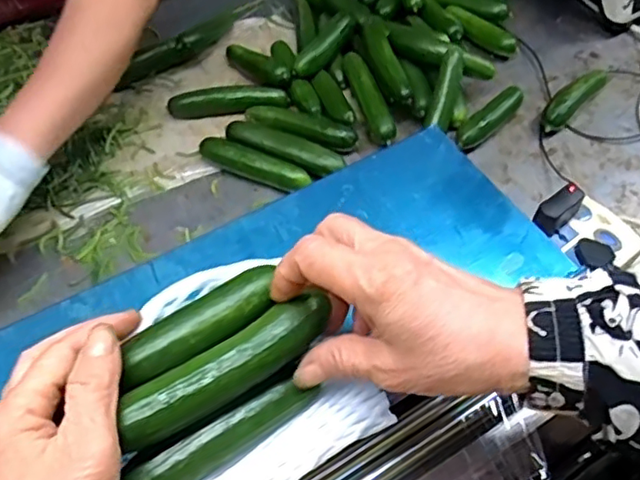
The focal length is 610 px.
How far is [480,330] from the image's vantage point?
0.899 feet

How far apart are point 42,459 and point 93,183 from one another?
1.575 ft

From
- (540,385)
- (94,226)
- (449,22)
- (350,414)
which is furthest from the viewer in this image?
(449,22)

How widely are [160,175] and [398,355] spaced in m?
0.489

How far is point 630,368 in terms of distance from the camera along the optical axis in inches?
9.64

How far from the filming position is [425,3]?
0.861 metres

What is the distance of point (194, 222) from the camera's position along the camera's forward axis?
2.205 ft

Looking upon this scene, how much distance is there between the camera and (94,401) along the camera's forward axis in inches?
11.12

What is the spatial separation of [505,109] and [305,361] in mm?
505

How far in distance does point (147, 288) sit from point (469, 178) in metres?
0.252

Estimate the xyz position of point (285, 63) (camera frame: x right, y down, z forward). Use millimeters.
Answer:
(-43, -220, 768)

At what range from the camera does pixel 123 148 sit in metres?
0.733

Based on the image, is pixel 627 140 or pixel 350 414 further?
pixel 627 140

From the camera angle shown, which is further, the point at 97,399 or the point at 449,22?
the point at 449,22

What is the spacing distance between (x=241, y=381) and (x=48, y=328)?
16.2 centimetres

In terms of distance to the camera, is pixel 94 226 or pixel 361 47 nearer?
pixel 94 226

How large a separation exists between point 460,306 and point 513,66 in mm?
643

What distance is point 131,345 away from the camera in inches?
12.74

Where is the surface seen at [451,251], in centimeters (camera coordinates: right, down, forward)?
(9.3, 0.8, 42.9)

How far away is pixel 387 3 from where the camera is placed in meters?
0.875

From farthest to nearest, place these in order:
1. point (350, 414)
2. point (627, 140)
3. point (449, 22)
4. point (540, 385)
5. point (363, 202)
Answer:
point (449, 22)
point (627, 140)
point (363, 202)
point (350, 414)
point (540, 385)

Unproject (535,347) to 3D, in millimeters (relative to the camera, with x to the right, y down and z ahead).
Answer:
(95, 47, 265)

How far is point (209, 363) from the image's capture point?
1.040ft
